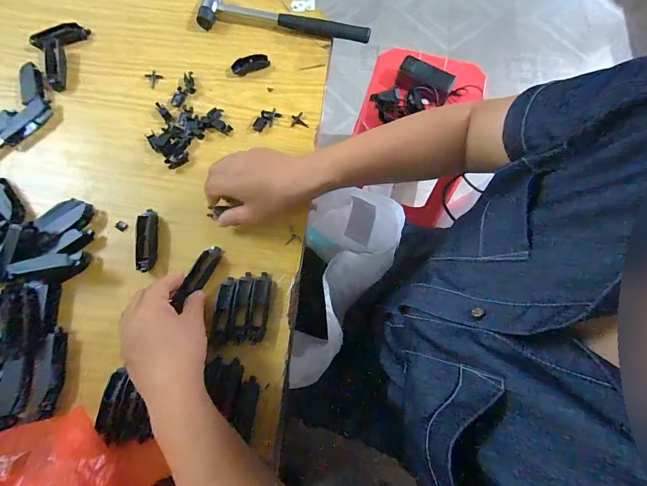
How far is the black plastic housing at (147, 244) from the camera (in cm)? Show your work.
Edge pixels: (148, 209), (146, 272)
Actual size ≈ 7.2 cm
Size in pixels = √((148 − 146)² + (272 − 209)²) = 63 px
Focal length ≈ 320 px
Distance = focal length × actual size ÷ size in pixels = 320 × 7.2 ÷ 63 = 36.6 cm
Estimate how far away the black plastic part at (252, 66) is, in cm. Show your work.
Edge pixels: (231, 70), (268, 58)
Actual size ≈ 5.3 cm
Size in pixels = √((268 − 231)² + (70 − 58)²) = 39 px
Distance = focal length × actual size ÷ size in pixels = 320 × 5.3 ÷ 39 = 43.5 cm
